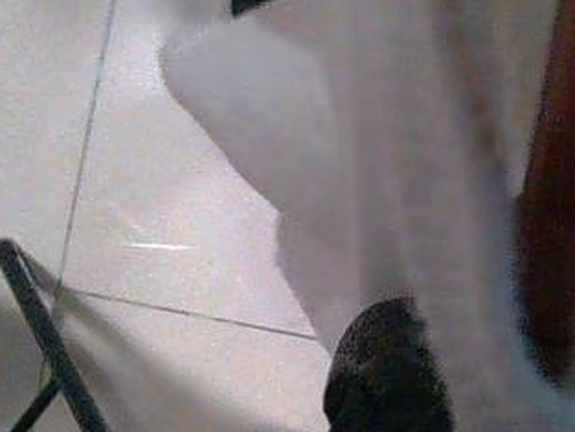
the surface at <30, 6> / the surface at <133, 122> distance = 121 millimetres.
the surface at <204, 291> / the surface at <127, 392> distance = 138 millimetres.
the surface at <261, 320> / the surface at <111, 100> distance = 260 millimetres.
distance from camera to the surface at <204, 291> = 767 millimetres.
